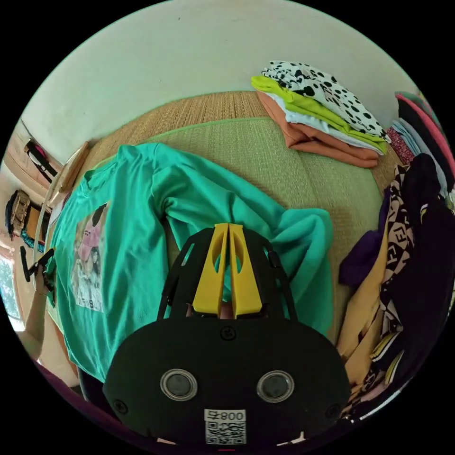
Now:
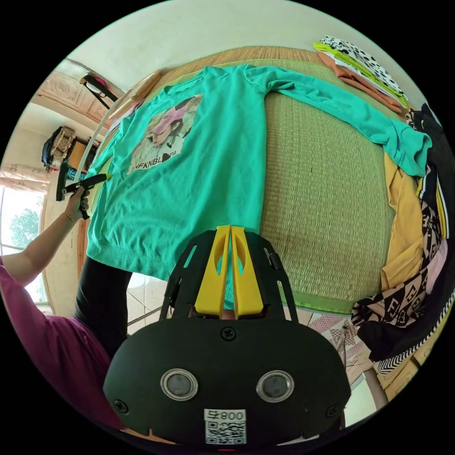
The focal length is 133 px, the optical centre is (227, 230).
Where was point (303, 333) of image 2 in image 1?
on the gripper
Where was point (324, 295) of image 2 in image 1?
out of view
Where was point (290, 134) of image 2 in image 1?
hidden
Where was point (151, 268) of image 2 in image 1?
out of view
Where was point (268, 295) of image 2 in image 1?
on the gripper
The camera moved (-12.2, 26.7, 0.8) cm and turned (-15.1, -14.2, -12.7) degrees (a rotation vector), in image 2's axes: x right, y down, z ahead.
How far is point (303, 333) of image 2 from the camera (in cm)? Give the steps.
In image 1: it moves with the camera, so can't triangulate
Depth by eye ≈ 4.2 cm
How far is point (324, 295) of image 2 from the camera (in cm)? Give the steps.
In image 1: out of view, so can't triangulate
Depth by eye ≈ 13.8 cm
